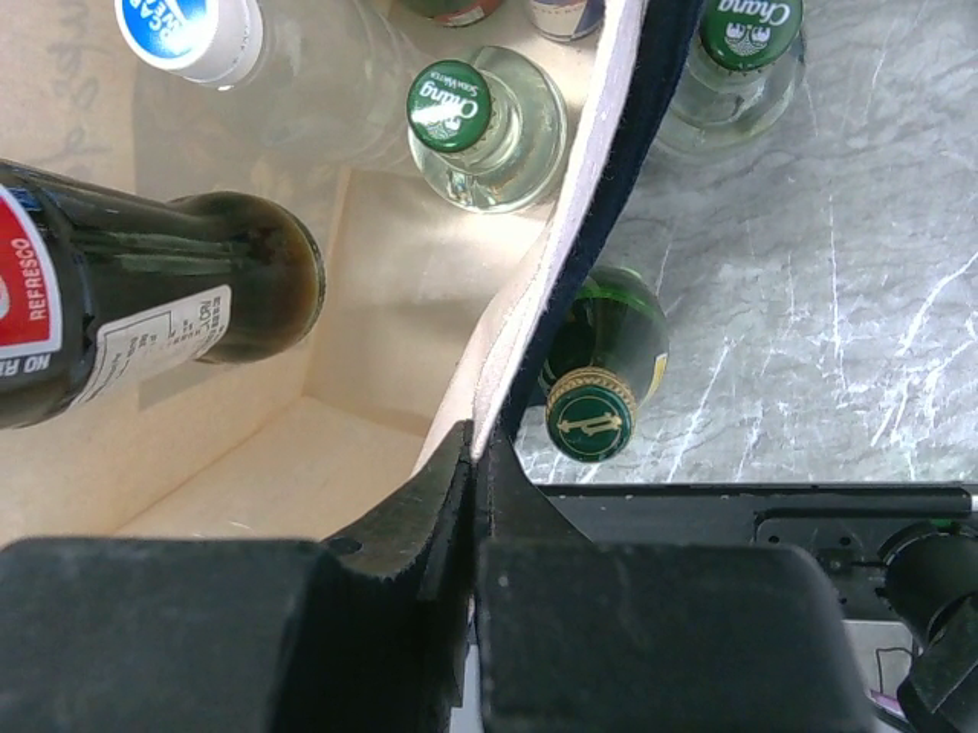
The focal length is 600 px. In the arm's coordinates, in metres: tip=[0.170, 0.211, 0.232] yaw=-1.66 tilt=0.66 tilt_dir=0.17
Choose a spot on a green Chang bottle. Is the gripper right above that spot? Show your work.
Green Chang bottle: pixel (592, 381)
Spot straight below the gripper: (570, 307)
Error right in the image ≈ 0.025 m
Error up in the image ≈ 0.005 m, ignoring height (the point only appears below the landing spot because of the viewpoint)
Image right, in the arm's axes = (cos(yaw), sin(yaw)) = (cos(-1.66), sin(-1.66)) = (-0.089, -0.996)
Image up, in the arm's axes = (-sin(yaw), cos(yaw)) = (0.996, -0.089)
Move = error right × image right + error up × image up = 0.025 × (-0.089, -0.996) + 0.005 × (0.996, -0.089) = (0.003, -0.025) m
Target = tip + move = (0.170, 0.211) + (0.003, -0.025) = (0.173, 0.186) m
Distance to move = √(0.003² + (-0.025)²) = 0.025 m
Lined up (within 0.02 m)? 0.025 ≥ 0.02, so no
